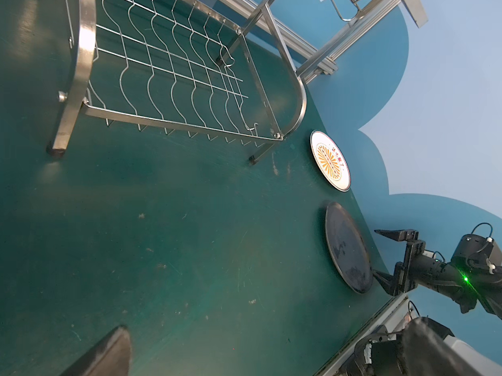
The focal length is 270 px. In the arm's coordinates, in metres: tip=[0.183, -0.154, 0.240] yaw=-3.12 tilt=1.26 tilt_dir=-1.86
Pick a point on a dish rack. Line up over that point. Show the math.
Dish rack: pixel (84, 39)
Where the gripper would land: (78, 368)
Offset right in the image ≈ -0.103 m (measured in the arm's xy plane; from this camera angle, the point appears right of the landing spot)
Offset up in the image ≈ 0.180 m
Image right, in the arm's axes = (cos(yaw), sin(yaw)) = (cos(-3.12), sin(-3.12)) = (-1.000, -0.022)
Image up, in the arm's axes = (-sin(yaw), cos(yaw)) = (0.022, -1.000)
Move = offset right × image right + offset up × image up = -0.103 × (-1.000, -0.022) + 0.180 × (0.022, -1.000) = (0.107, -0.178) m
Target = tip + move = (0.183, -0.154) + (0.107, -0.178) = (0.290, -0.332) m
Length of the move = √(0.107² + (-0.178)²) = 0.208 m
Lined up already (within 0.02 m)? 0.208 ≥ 0.02, so no
